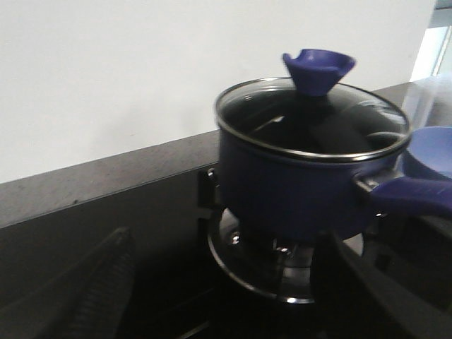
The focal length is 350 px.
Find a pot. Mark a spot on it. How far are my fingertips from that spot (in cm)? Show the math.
Where the fingertips would meet: at (225, 254), depth ~ 11.6 cm
Pot: at (311, 144), depth ~ 25.0 cm
Ahead = object depth - fingertip depth = 25.0 - 11.6 = 13.4 cm
Right of the fingertips ~ 6.2 cm
Down from the fingertips ~ -4.1 cm
Total distance = sqrt(ahead**2 + right**2 + down**2) = sqrt(13.4**2 + 6.2**2 + (-4.1)**2) = 15.3 cm
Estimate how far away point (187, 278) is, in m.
0.332
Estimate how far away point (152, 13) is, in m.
0.455
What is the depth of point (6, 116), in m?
0.417
